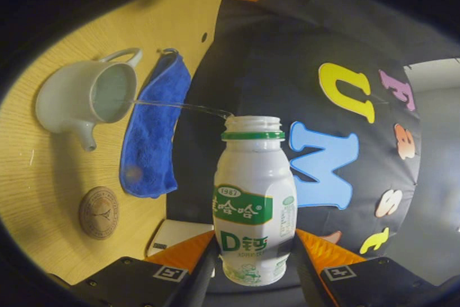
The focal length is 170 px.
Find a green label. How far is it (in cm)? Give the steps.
Location: (244, 208)
Endpoints: (212, 198), (272, 213)
Size in the image = sqrt((272 - 212)**2 + (213 - 198)**2) = 62 px
Physical size ~ 4.0 cm
Distance from the camera = focal length * physical size / size in the image = 170 * 4.0 / 62 = 11.0 cm
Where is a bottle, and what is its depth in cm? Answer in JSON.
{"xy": [254, 186], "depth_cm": 9.7}
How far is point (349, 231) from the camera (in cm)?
61.5
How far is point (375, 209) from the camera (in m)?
0.611
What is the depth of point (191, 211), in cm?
52.4
